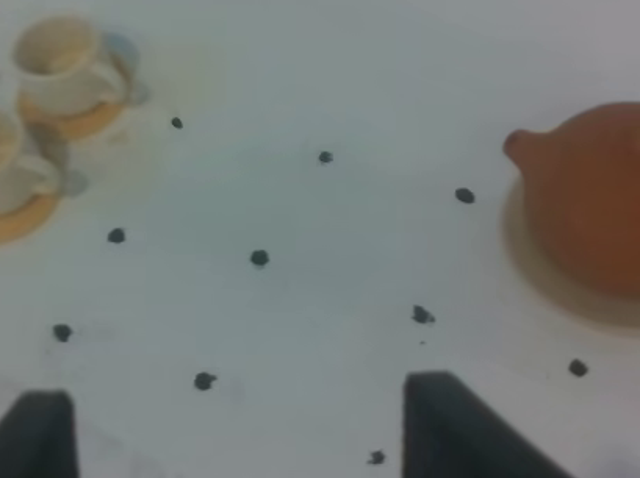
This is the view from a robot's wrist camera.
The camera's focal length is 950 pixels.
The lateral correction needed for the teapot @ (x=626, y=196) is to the right.
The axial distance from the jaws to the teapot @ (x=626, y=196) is 0.256 meters.
